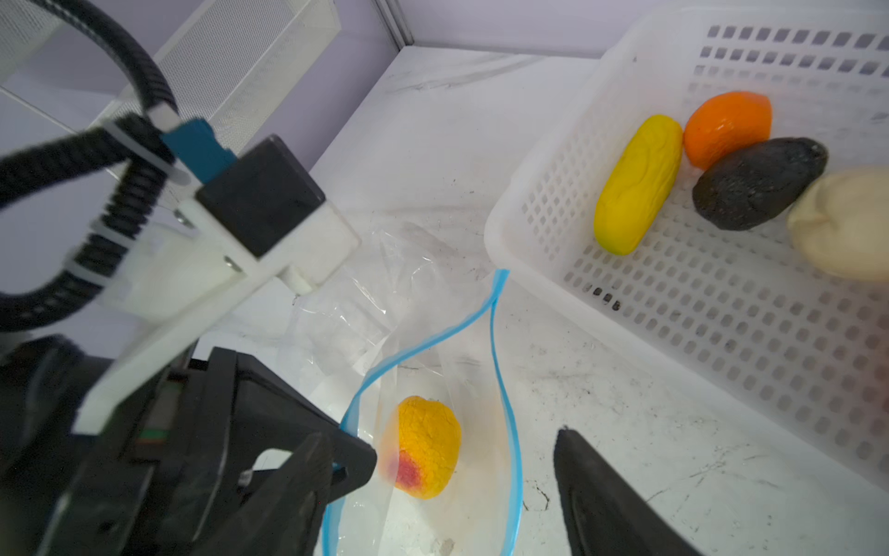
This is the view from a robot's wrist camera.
1. hey, quick one: which side does the white perforated basket @ (x=766, y=337) need to scoot toward to be centred horizontally in the picture?
Left
2. Hey, the gripper's getting a bit close to the yellow fruit @ (x=643, y=176) — which way should it scoot sideways to back off?
Left
3. Judging by the image, which way, down or up, should the white perforated basket @ (x=766, y=337) go to reach the yellow fruit @ (x=643, y=176)?
Up
